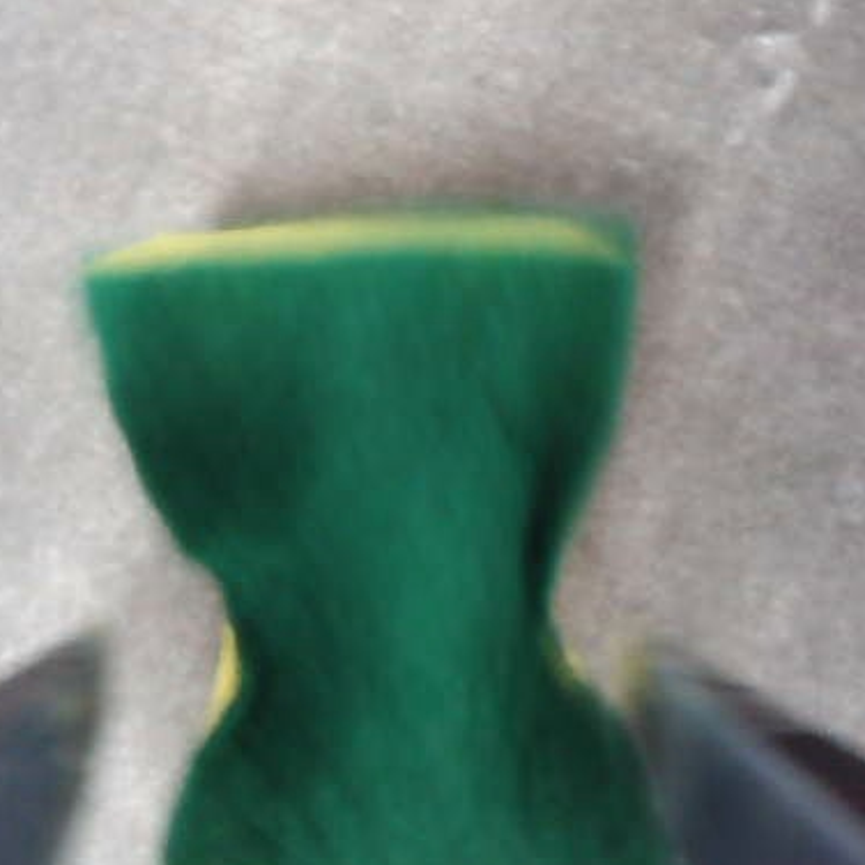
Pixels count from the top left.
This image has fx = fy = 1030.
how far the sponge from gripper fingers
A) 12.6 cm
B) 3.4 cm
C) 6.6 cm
B) 3.4 cm
